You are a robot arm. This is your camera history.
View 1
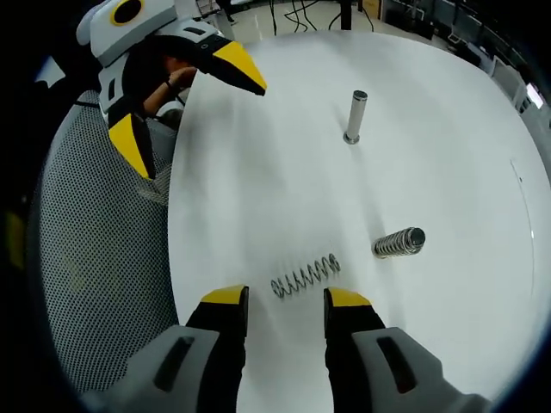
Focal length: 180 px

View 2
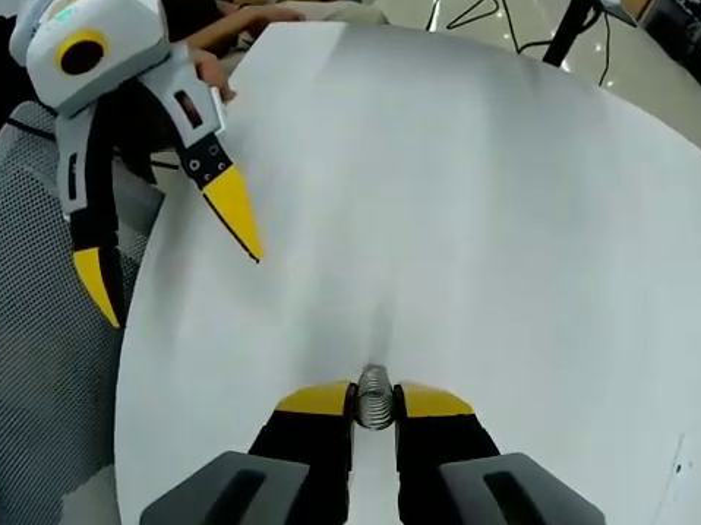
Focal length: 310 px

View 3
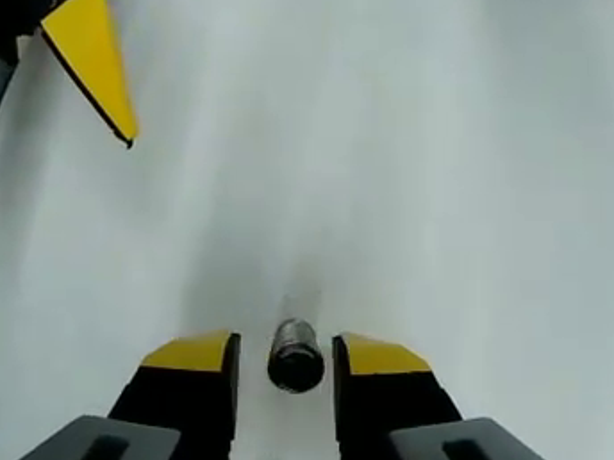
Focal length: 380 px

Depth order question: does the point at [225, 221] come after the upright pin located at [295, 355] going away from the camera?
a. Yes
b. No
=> a
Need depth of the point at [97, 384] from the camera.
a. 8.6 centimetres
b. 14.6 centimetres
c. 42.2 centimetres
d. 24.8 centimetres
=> b
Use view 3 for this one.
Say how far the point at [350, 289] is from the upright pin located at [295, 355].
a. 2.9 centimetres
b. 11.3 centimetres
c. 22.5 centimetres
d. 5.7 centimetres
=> d
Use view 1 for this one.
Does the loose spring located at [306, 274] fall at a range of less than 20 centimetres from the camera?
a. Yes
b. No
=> a
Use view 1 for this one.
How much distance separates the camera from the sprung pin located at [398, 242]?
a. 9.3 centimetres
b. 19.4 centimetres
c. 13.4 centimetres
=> a
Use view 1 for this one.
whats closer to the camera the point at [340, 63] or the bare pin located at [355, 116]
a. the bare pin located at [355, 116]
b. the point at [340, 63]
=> a
